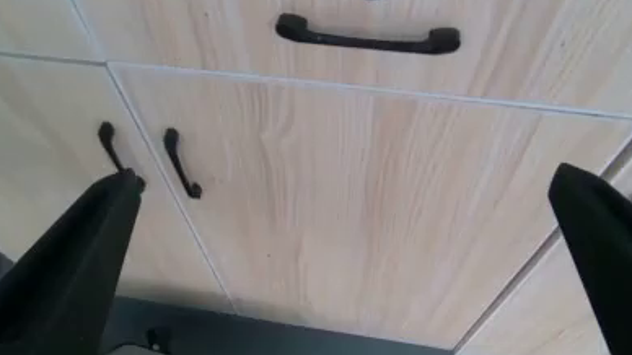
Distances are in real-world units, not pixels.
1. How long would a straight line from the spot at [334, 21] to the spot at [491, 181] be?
The estimated distance from the spot at [491, 181] to the spot at [334, 21] is 0.244 metres.
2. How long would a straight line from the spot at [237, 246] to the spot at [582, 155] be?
The estimated distance from the spot at [582, 155] to the spot at [237, 246] is 0.490 metres.
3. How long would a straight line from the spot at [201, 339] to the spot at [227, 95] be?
The estimated distance from the spot at [227, 95] to the spot at [201, 339] is 0.771 metres.
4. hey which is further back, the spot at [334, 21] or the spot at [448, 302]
Between the spot at [448, 302] and the spot at [334, 21], the one that lies farther from the camera is the spot at [448, 302].
